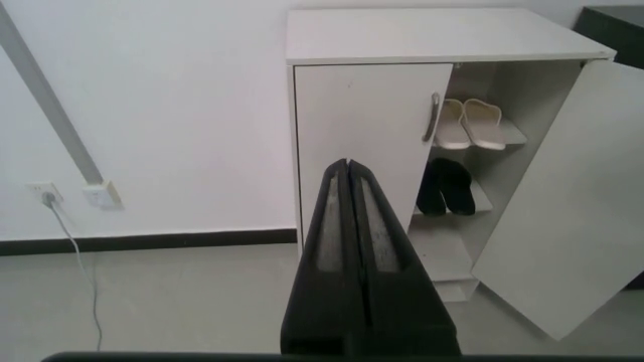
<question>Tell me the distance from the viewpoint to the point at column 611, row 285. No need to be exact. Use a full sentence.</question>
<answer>From where the picture was taken, the point at column 611, row 285 is about 27in away.</answer>
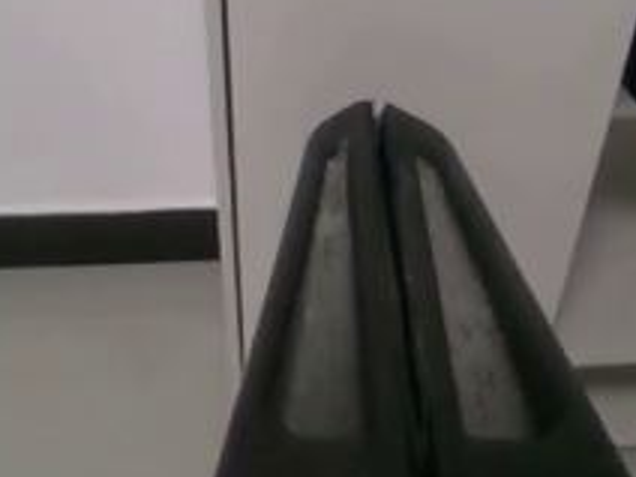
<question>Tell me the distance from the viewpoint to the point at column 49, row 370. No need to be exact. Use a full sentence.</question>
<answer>From where the picture was taken, the point at column 49, row 370 is about 40in away.</answer>
